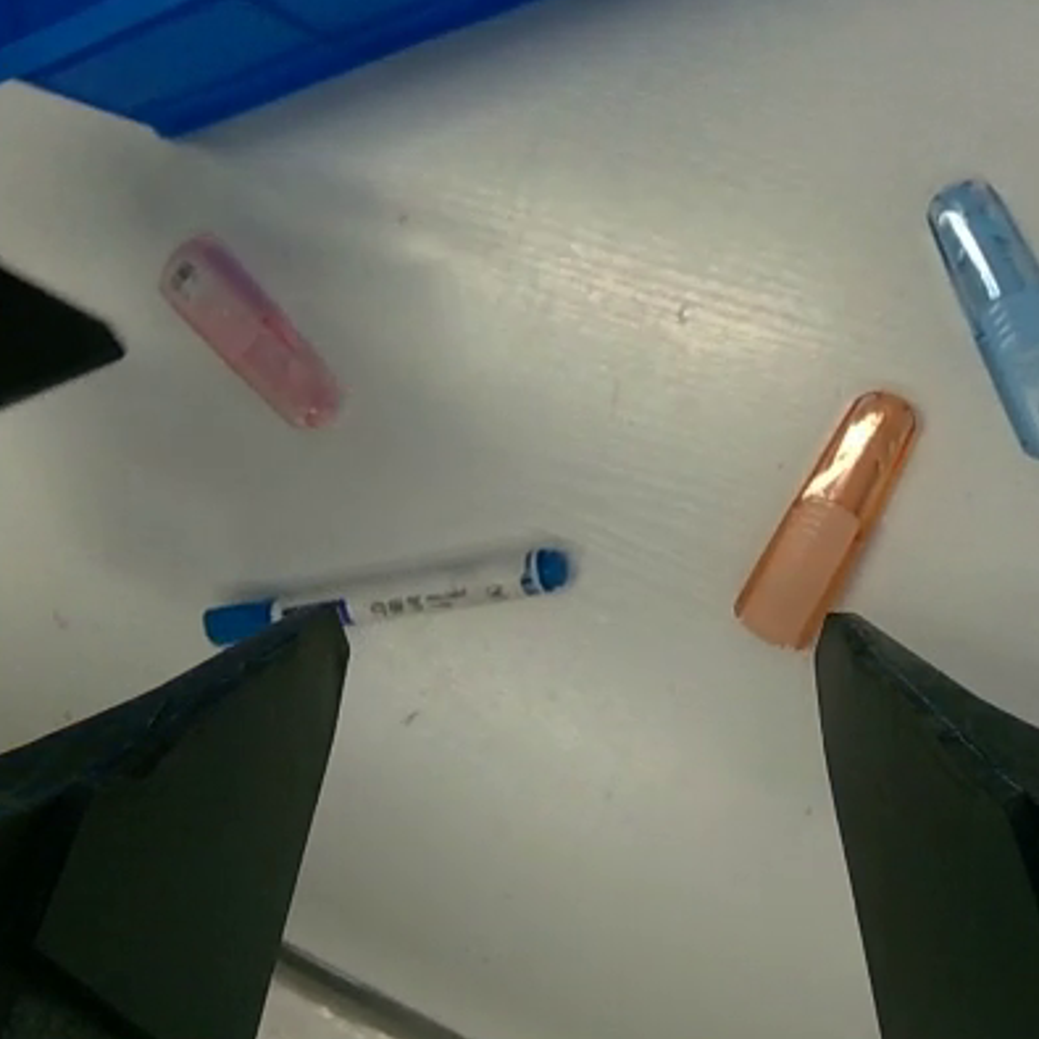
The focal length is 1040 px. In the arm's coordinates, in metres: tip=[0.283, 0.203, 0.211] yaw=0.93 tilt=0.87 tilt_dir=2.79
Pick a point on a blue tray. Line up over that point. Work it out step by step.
Blue tray: pixel (167, 3)
Where the gripper would land: (789, 539)
Gap right in the image ≈ -0.163 m
Gap up in the image ≈ 0.153 m
Image right, in the arm's axes = (cos(yaw), sin(yaw)) = (cos(0.93), sin(0.93)) = (0.598, 0.802)
Image up, in the arm's axes = (-sin(yaw), cos(yaw)) = (-0.802, 0.598)
Move = gap right × image right + gap up × image up = -0.163 × (0.598, 0.802) + 0.153 × (-0.802, 0.598) = (-0.220, -0.039) m
Target = tip + move = (0.283, 0.203) + (-0.220, -0.039) = (0.063, 0.164) m
Distance to move = √((-0.220)² + (-0.039)²) = 0.223 m
Lined up already (within 0.02 m)? 0.223 ≥ 0.02, so no
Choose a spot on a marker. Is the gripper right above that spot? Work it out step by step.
Marker: pixel (477, 582)
Where the gripper would land: (789, 539)
Gap right in the image ≈ -0.105 m
Gap up in the image ≈ -0.018 m
Image right, in the arm's axes = (cos(yaw), sin(yaw)) = (cos(0.93), sin(0.93)) = (0.598, 0.802)
Image up, in the arm's axes = (-sin(yaw), cos(yaw)) = (-0.802, 0.598)
Move = gap right × image right + gap up × image up = -0.105 × (0.598, 0.802) + (-0.018) × (-0.802, 0.598) = (-0.048, -0.095) m
Target = tip + move = (0.283, 0.203) + (-0.048, -0.095) = (0.235, 0.108) m
Distance to move = √((-0.048)² + (-0.095)²) = 0.106 m
Lined up (within 0.02 m)? 0.106 ≥ 0.02, so no
